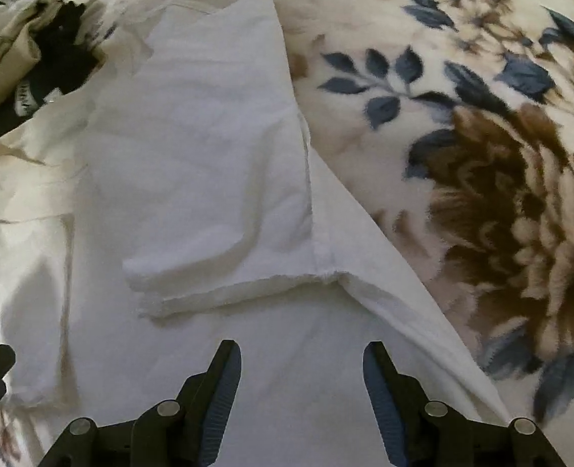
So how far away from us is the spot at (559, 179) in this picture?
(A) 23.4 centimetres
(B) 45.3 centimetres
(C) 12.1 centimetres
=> A
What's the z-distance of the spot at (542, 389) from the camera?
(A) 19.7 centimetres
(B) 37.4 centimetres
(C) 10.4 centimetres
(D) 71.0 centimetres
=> A
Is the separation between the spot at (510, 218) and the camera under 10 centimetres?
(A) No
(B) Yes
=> A
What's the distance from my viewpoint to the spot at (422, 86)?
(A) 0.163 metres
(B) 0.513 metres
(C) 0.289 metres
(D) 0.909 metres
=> C
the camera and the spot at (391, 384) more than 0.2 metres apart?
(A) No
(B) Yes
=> A
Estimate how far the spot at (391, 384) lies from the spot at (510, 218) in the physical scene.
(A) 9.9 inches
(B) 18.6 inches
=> A
